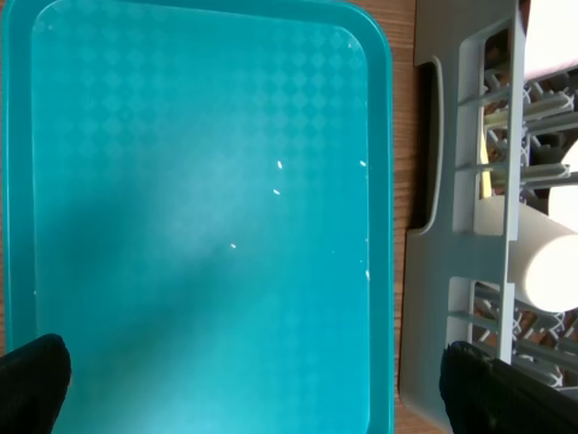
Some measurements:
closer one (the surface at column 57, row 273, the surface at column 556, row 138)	the surface at column 57, row 273
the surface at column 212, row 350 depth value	0.31 metres
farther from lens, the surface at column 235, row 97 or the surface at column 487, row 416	the surface at column 235, row 97
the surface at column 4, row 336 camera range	0.26 metres
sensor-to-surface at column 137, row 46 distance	0.29 metres
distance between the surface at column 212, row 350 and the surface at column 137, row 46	0.25 metres
